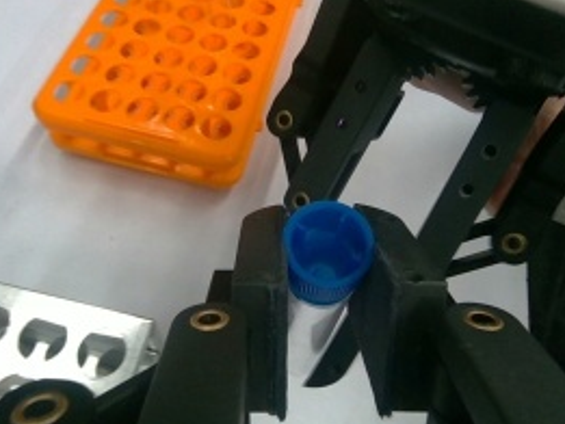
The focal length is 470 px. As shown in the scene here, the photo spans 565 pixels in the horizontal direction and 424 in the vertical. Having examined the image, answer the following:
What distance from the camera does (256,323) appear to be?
0.079 m

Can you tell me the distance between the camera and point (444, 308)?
0.252 feet

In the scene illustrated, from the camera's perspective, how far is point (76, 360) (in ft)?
0.576

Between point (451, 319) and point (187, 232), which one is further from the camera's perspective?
point (187, 232)

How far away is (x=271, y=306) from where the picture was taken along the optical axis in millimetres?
78

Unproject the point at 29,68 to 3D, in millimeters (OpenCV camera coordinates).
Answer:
(-185, -105, 338)

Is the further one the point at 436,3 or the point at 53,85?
the point at 53,85

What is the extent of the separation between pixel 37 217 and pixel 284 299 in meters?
0.252

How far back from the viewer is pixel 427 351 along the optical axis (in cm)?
7.9

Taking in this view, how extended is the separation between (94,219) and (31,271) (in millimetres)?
46

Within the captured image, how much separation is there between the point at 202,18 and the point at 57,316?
0.219 meters

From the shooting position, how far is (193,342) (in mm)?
67

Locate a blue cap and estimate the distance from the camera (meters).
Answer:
[330, 249], 0.096 meters

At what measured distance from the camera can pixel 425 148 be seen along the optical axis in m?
0.342

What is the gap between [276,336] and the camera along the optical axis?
0.262 ft

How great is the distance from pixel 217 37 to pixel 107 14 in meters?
0.074

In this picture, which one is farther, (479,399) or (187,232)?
(187,232)

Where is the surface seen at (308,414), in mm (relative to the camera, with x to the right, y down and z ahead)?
(13, 106, 246)
